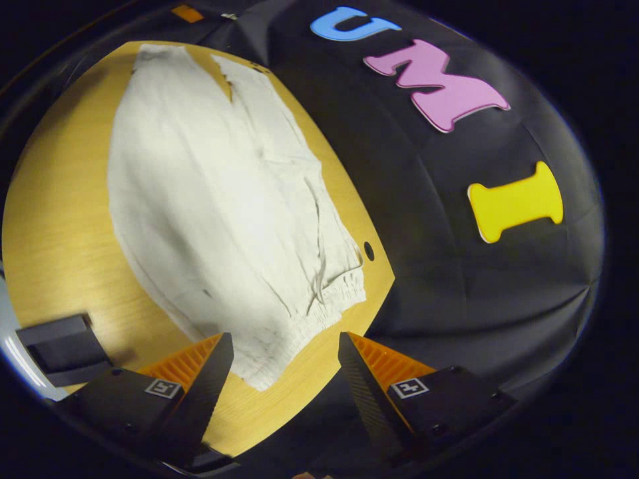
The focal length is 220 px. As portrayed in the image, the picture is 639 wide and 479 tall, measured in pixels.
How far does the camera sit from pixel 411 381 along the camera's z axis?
0.067m

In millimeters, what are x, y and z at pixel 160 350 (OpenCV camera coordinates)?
(-117, 98, 106)

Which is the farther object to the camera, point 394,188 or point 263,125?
point 394,188

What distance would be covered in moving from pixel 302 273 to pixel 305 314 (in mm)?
60

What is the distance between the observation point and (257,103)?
38.1 cm

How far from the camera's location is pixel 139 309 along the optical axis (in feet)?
0.350

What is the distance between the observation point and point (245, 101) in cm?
34.6

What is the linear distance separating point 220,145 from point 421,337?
0.765 m

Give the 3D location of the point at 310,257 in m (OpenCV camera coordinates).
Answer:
(-0.012, 0.028, 0.298)

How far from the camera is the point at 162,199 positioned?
0.491ft

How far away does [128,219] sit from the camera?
118mm

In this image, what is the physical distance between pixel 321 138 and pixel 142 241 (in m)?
0.645

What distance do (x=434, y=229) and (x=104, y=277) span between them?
66.0 centimetres

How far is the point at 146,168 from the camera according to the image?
0.140m

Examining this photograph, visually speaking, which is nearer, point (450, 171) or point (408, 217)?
point (450, 171)

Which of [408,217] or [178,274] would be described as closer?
[178,274]

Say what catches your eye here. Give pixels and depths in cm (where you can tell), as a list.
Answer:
- dark block [65,349]
- black cloth wall [458,279]: 51.8 cm
- elastic waist [311,319]: 24.9 cm

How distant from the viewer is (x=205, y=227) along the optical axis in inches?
7.10
